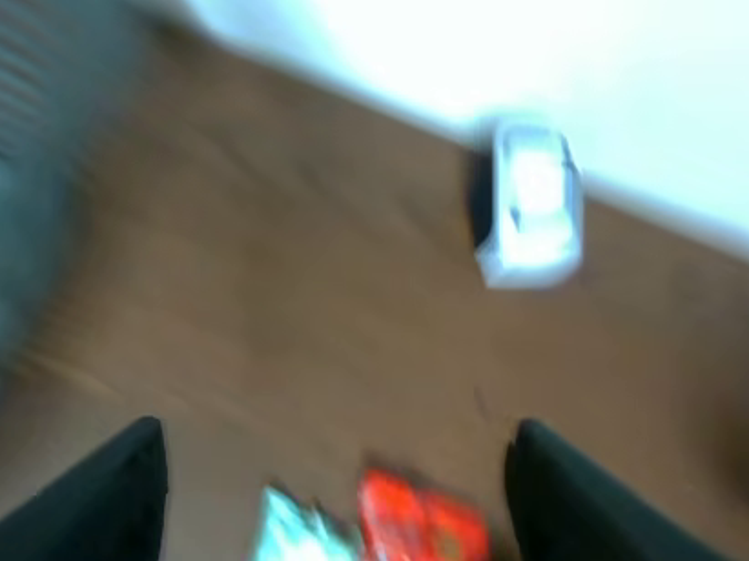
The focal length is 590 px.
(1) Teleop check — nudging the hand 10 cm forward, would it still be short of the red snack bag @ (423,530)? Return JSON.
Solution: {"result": true}
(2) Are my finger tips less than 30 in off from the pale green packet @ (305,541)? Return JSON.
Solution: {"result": true}
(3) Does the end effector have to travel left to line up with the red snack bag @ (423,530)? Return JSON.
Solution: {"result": false}
